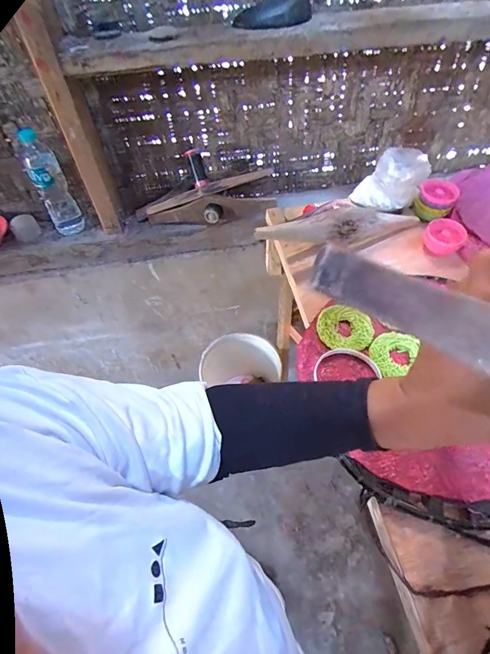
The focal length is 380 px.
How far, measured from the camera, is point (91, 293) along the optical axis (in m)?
1.00

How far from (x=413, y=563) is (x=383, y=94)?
875mm

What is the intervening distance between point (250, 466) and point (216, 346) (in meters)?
0.77

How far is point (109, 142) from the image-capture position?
916mm

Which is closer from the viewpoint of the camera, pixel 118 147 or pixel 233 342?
pixel 118 147

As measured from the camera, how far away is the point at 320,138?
880mm

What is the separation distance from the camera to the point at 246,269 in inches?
39.87

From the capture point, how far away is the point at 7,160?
851mm

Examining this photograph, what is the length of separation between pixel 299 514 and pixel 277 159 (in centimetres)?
111.1

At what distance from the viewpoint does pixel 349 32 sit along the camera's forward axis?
0.66 m

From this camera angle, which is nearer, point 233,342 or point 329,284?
point 329,284

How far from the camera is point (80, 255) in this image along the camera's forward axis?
3.046 ft

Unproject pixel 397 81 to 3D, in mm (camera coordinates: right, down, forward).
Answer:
(325, -525, 814)

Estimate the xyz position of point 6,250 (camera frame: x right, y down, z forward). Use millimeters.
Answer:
(-581, -186, 927)

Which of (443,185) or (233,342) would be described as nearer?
(443,185)

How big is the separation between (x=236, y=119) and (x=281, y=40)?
0.607 feet

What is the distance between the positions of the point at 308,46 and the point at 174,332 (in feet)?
2.54

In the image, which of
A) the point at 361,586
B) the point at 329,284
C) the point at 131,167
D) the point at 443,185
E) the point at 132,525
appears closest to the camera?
the point at 329,284

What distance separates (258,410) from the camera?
1.221 feet

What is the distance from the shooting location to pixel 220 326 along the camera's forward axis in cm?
116.8

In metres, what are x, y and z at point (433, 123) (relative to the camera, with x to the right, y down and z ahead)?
(0.440, -0.475, 0.889)

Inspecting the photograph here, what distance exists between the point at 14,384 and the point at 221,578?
21.0 centimetres

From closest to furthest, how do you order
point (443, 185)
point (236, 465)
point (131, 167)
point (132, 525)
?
point (132, 525), point (236, 465), point (443, 185), point (131, 167)
